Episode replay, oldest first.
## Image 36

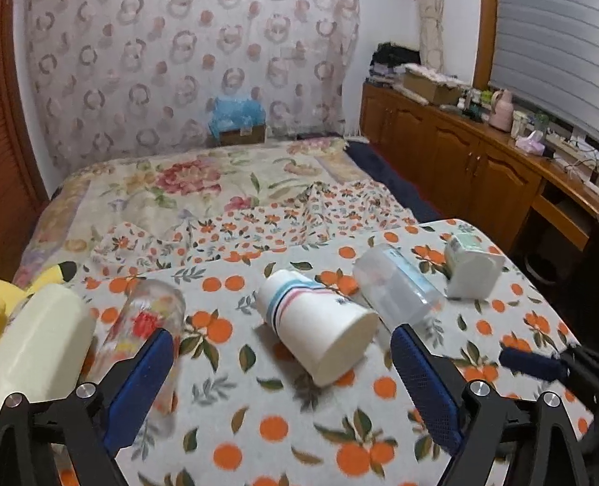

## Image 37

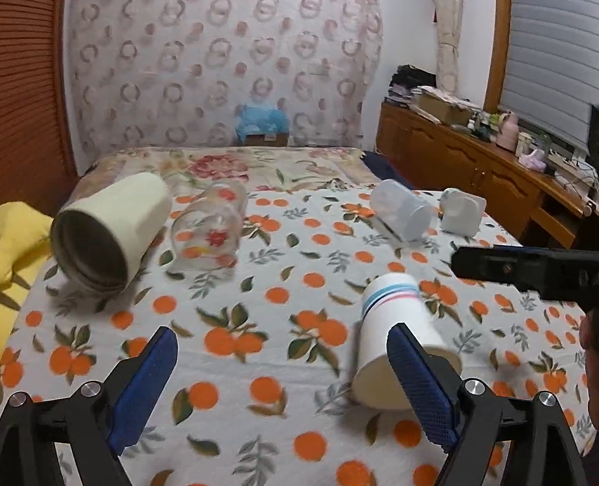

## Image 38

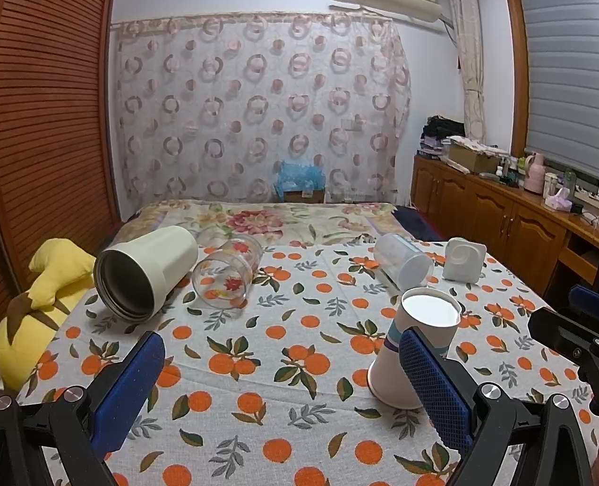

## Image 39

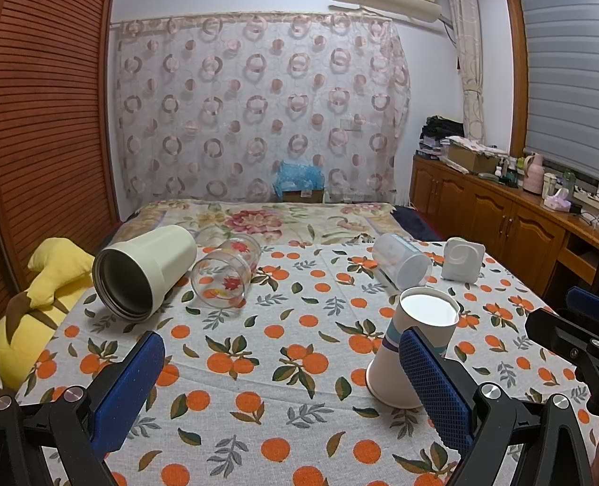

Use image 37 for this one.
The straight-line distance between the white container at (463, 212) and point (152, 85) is 7 ft.
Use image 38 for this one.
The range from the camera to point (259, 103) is 6 ft.
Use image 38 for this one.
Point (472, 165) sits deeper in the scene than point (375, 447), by 5 ft.
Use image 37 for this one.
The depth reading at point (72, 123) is 5 ft.
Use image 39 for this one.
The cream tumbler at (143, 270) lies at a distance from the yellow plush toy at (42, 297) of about 1 ft.
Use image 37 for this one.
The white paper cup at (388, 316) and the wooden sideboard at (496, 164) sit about 5 ft from each other.
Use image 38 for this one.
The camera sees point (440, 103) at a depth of 7 ft.
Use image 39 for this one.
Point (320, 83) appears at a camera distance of 6 ft.
